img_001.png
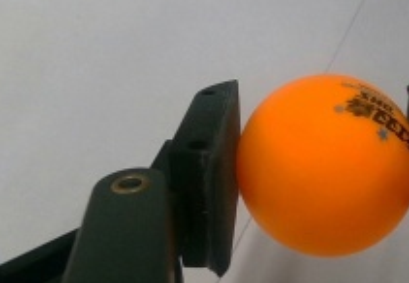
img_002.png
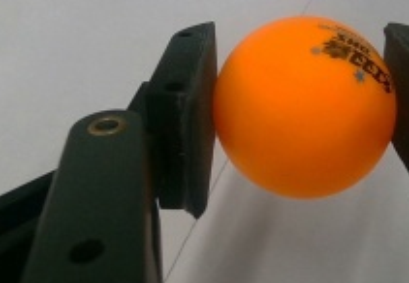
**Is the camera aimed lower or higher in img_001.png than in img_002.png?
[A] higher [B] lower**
A

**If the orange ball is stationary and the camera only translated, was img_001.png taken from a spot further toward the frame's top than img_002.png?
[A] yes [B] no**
A

